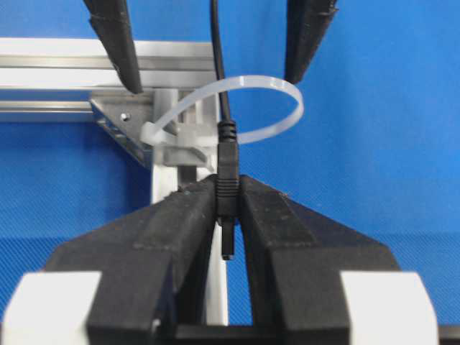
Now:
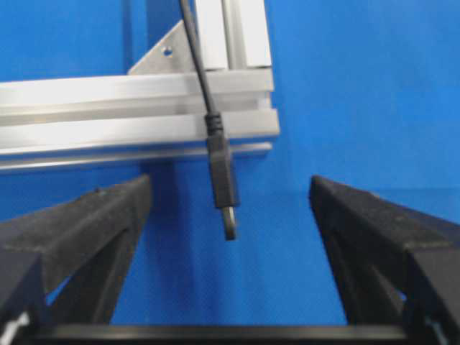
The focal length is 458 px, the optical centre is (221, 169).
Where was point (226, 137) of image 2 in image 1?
moved
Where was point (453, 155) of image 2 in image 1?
out of view
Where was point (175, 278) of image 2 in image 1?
out of view
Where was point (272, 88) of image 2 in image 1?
out of view
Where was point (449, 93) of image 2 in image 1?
out of view
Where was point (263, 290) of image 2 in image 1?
out of view
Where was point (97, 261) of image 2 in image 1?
on the gripper
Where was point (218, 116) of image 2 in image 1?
moved
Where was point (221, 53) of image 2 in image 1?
out of view
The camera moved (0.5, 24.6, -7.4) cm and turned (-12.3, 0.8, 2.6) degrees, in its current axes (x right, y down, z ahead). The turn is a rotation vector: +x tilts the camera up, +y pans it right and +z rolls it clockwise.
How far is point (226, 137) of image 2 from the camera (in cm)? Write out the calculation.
In image 1: it moved, so can't triangulate
Depth ≈ 17.6 cm
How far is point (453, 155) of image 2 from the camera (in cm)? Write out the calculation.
In image 1: out of view, so can't triangulate
Depth ≈ 20.5 cm
